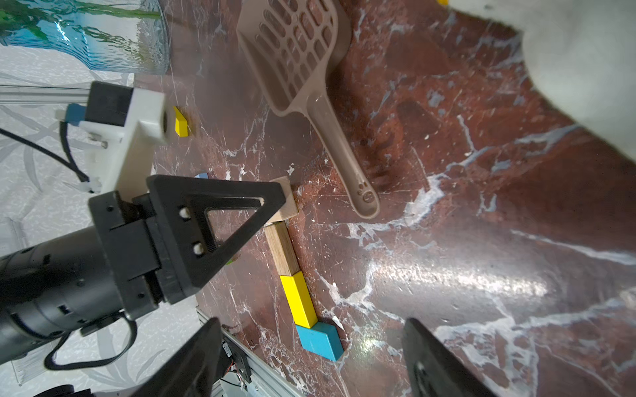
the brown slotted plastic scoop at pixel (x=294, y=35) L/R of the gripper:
left
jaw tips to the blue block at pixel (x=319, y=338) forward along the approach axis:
10cm
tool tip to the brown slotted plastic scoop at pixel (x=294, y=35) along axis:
16cm
